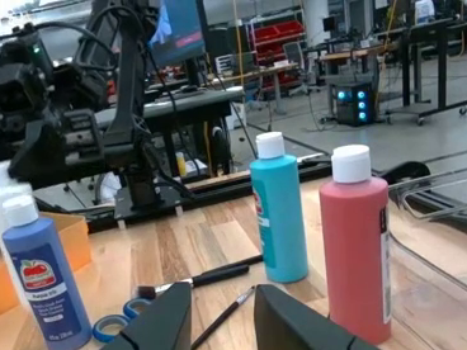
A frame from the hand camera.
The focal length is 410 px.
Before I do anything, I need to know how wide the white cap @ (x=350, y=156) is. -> around 1.0 in
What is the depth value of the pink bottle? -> around 11.7 in
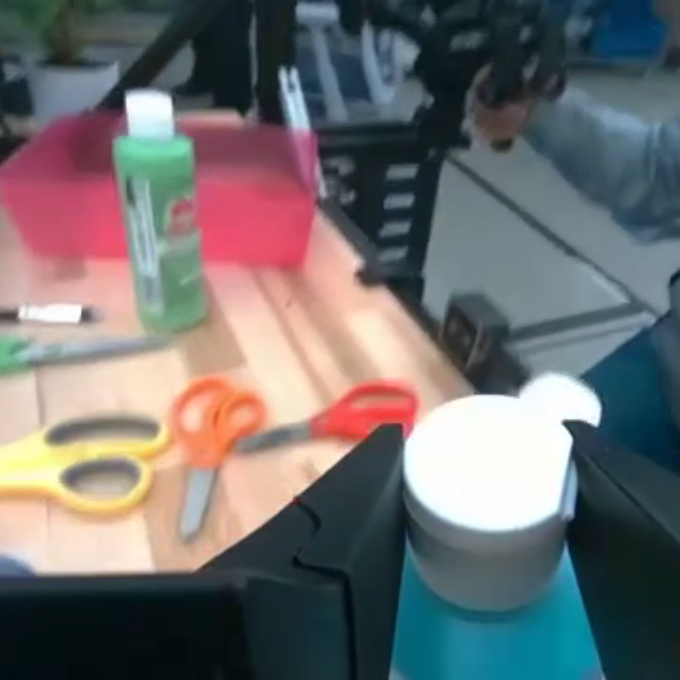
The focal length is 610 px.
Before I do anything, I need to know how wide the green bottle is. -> around 1.8 in
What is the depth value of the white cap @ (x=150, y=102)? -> around 15.3 in
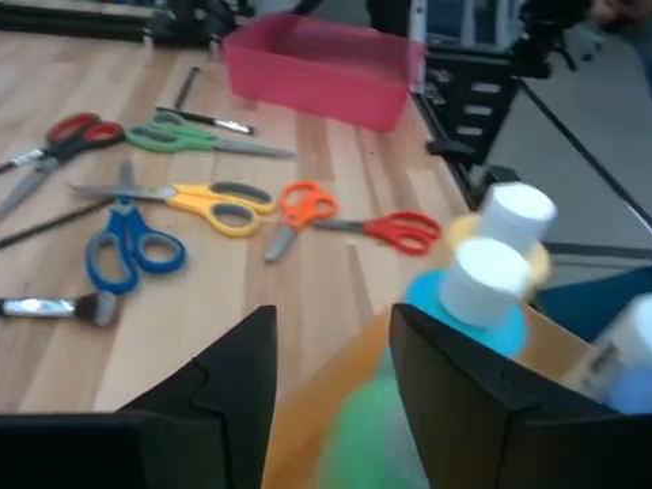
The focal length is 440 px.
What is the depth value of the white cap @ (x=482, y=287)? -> around 6.1 in
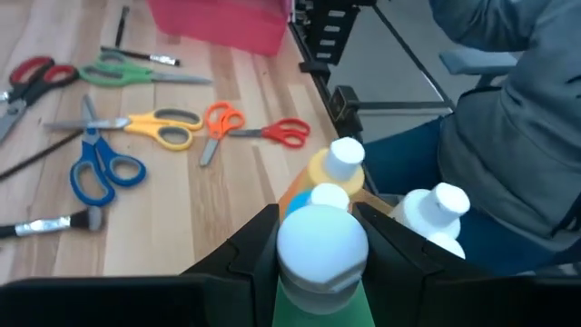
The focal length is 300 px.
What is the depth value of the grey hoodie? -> around 25.8 in
